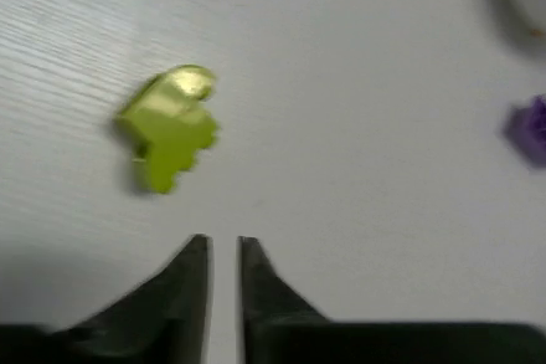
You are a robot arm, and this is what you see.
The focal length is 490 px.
In this image, the depth of the yellow-green lego at [166, 119] is roughly 24 centimetres.
Lining my fingers up with the yellow-green lego at [166, 119] takes a sideways move of 3 centimetres to the left.
Compared with the fingertips, the purple lego at [539, 132] sits off to the side by 24 centimetres to the right.
